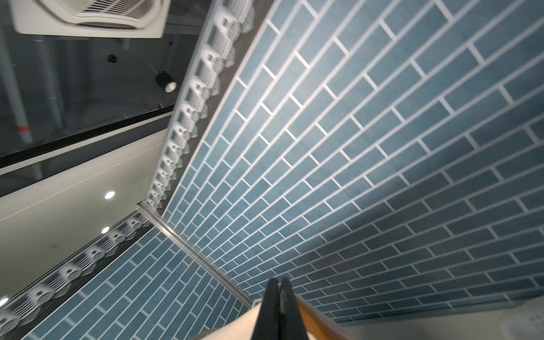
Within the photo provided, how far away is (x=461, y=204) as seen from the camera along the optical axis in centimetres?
41.1

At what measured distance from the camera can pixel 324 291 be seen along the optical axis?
2.450 ft

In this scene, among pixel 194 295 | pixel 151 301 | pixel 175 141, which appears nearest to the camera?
pixel 175 141

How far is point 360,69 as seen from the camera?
354 mm

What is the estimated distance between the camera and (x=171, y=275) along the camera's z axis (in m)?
0.845

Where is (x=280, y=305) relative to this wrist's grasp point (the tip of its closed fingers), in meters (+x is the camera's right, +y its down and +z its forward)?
(0.002, -0.004, -0.020)

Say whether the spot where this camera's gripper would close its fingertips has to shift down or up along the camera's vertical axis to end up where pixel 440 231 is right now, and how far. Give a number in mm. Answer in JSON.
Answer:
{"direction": "down", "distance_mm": 71}

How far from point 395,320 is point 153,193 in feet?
3.347

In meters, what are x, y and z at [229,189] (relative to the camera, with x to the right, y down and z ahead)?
(-0.159, 0.043, 0.648)

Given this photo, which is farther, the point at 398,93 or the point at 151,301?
the point at 151,301

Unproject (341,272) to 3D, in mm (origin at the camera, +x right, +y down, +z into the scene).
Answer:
(222, 307, 656)

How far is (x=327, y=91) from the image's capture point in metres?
0.393

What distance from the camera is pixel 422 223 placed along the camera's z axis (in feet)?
1.525

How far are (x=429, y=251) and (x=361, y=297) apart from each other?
302mm

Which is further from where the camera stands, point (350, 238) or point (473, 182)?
point (350, 238)

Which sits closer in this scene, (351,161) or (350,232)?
(351,161)

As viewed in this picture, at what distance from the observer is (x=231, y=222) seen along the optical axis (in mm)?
734

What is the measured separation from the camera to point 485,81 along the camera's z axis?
0.305 meters

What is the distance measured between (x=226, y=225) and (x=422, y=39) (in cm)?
73.3

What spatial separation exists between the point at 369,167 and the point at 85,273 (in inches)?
39.36

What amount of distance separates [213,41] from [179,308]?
0.931 metres

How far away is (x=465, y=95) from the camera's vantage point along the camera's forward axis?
1.056 ft

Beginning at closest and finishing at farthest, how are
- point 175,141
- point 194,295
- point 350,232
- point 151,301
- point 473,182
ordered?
point 473,182 → point 350,232 → point 175,141 → point 151,301 → point 194,295

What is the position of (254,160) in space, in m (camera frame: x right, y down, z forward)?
(-0.063, -0.042, 0.548)

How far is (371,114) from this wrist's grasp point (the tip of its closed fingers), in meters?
0.386

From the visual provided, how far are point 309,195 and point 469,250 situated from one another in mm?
393

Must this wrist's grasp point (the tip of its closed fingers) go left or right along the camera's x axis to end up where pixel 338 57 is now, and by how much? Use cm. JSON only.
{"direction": "right", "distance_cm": 11.7}
